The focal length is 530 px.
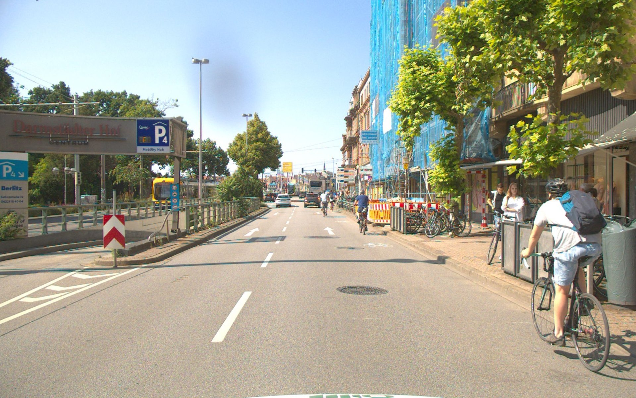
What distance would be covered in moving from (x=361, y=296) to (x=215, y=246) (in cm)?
989

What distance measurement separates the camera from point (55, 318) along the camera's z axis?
282 inches

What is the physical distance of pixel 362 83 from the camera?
7378 cm

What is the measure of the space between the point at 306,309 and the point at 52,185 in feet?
182

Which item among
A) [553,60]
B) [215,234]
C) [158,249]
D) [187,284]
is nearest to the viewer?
[187,284]

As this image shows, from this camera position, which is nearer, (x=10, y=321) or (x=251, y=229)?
(x=10, y=321)

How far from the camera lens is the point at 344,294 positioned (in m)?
8.36

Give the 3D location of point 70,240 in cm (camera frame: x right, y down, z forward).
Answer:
(-937, 157, 1982)

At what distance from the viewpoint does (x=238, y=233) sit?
22.8 metres

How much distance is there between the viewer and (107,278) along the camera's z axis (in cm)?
1062

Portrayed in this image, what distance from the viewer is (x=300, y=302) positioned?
763 centimetres

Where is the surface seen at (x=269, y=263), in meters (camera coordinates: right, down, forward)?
(-1.24, 1.47, 12.19)

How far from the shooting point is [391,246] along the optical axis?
16.4 meters

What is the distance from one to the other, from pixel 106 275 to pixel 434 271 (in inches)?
266

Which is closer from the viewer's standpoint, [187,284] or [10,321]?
[10,321]

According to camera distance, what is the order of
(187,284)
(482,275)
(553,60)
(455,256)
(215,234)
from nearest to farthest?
1. (187,284)
2. (482,275)
3. (553,60)
4. (455,256)
5. (215,234)

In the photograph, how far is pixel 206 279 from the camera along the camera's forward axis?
10.0m

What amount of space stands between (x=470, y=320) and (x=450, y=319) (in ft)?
0.85

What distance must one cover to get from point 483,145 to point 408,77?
5782 millimetres

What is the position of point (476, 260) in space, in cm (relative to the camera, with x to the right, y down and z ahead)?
(346, 138, 1209)

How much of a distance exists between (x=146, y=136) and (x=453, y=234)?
1107 cm

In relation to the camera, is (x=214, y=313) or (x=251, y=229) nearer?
(x=214, y=313)

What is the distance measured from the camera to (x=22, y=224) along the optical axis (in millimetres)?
16434
